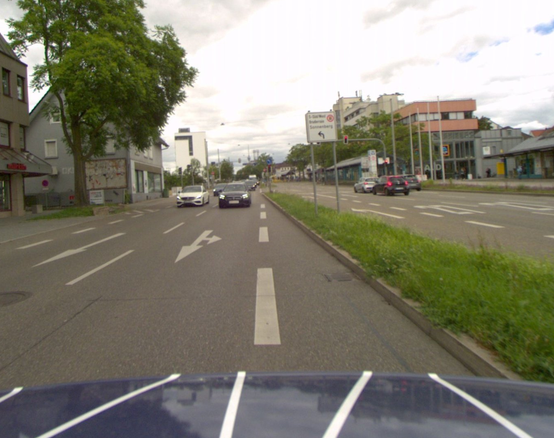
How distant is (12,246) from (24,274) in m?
4.48

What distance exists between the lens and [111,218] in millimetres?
19213

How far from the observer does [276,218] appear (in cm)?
1446

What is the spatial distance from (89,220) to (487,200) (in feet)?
62.7

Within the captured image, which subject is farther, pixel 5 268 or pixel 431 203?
pixel 431 203

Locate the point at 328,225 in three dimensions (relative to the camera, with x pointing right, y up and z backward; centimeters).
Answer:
(123, -13, -980)

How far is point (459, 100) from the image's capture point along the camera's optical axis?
77521 millimetres

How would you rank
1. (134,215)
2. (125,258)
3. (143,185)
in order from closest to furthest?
(125,258) < (134,215) < (143,185)

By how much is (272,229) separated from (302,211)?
3147 mm

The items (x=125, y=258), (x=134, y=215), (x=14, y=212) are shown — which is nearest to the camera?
(x=125, y=258)

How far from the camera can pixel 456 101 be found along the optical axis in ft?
254

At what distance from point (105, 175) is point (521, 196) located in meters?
29.5

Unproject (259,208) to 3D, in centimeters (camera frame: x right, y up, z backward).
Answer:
(-102, 55, -1860)

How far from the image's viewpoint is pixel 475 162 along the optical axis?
70696 mm

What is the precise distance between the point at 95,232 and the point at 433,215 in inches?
470

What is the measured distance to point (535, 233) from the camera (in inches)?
359

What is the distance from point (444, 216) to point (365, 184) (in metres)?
21.3

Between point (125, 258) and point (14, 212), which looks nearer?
point (125, 258)

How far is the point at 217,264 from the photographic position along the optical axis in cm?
768

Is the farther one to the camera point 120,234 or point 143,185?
point 143,185

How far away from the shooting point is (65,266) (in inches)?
306

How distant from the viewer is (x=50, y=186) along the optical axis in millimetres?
30633

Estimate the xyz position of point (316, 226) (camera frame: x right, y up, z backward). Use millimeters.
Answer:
(981, -174, -10275)
